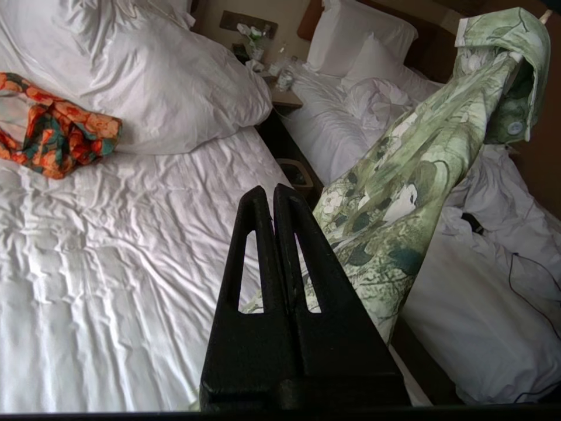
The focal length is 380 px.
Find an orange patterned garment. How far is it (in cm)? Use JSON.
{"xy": [31, 125], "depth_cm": 93.2}
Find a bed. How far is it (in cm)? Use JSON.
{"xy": [37, 264], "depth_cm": 79.3}
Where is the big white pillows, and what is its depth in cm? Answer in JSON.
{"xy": [166, 76], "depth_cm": 110.6}
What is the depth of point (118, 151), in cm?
114.1
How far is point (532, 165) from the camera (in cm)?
253.9
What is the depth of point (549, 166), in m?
2.461
